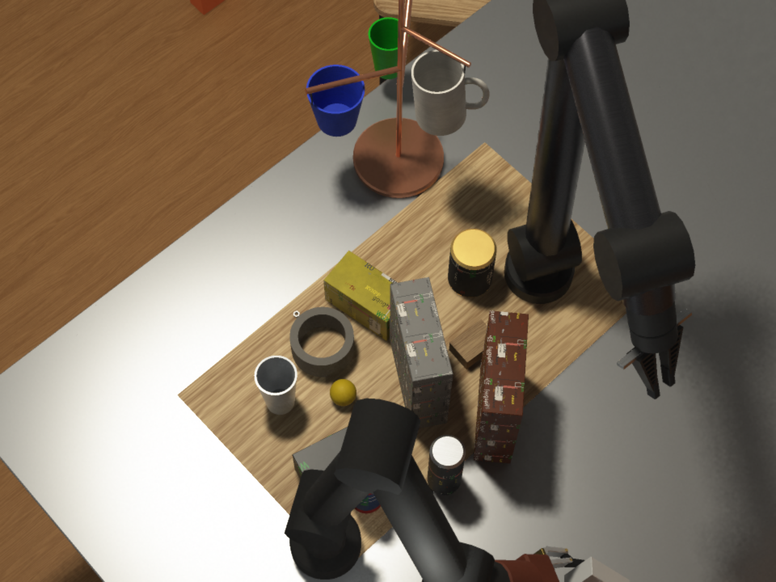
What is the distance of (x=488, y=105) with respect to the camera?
2454mm

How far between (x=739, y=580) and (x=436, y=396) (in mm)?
536

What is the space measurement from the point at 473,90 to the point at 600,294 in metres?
0.452

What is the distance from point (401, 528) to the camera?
5.446ft

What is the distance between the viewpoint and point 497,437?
81.13 inches

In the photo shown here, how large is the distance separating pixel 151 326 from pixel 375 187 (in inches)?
17.59

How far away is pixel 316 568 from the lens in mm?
2051

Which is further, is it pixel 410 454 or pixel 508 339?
pixel 508 339

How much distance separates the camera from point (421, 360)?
201.5 cm

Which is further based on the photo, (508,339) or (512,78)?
(512,78)

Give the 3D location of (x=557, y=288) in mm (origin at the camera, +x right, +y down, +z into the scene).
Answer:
(277, -5, 2255)

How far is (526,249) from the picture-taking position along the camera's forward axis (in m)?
2.172

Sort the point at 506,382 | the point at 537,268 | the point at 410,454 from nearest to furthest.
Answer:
the point at 410,454, the point at 506,382, the point at 537,268

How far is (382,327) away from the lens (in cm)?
221.4

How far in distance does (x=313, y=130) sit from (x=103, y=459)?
1350 millimetres

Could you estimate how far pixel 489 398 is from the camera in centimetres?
198.1

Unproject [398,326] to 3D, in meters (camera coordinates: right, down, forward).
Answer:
(0.015, 0.053, 2.068)

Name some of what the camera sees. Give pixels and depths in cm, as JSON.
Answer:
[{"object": "box", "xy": [360, 293], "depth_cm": 220.7}]
